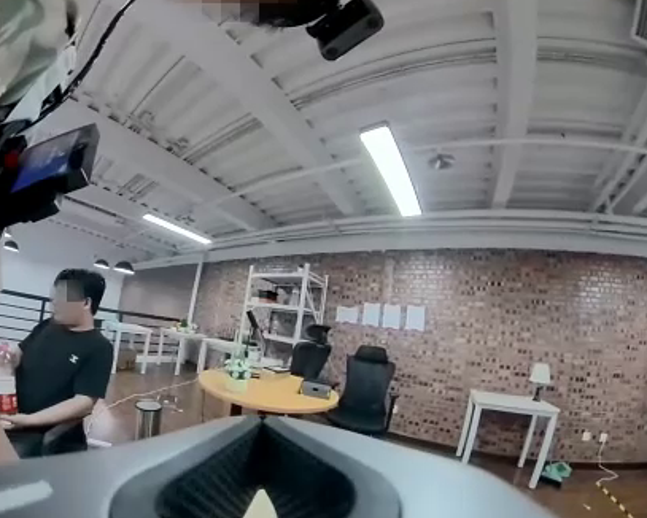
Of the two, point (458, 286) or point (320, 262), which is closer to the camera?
point (458, 286)

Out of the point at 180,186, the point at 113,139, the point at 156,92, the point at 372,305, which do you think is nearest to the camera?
the point at 156,92

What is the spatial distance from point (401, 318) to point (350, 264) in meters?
1.010

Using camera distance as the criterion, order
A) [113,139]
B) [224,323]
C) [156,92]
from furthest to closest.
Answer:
[224,323] → [113,139] → [156,92]

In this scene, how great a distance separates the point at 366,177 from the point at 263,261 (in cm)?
225.7

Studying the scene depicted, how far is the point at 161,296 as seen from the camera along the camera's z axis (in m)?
4.647

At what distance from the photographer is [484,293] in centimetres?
258.5

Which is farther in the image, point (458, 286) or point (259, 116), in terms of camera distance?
point (458, 286)

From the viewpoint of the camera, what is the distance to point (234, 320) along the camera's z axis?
153.07 inches

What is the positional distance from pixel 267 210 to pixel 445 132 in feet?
8.625

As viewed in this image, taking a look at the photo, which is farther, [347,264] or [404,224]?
[347,264]

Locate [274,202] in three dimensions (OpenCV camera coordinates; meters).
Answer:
(-0.703, -0.847, 3.478)

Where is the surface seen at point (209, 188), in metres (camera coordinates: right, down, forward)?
(-1.441, -0.969, 2.851)

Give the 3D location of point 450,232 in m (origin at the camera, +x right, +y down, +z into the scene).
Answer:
(1.551, -0.343, 2.898)

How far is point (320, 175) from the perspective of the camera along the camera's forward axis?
2.363 m

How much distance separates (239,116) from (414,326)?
2896 millimetres

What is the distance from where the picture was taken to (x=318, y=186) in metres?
3.032

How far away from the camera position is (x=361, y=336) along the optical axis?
3.016m

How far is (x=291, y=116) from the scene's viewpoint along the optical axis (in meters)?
1.856

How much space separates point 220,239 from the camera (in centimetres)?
384.5

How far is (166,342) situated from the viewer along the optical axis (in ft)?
12.726

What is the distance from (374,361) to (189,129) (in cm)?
303.5

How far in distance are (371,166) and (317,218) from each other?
1404mm
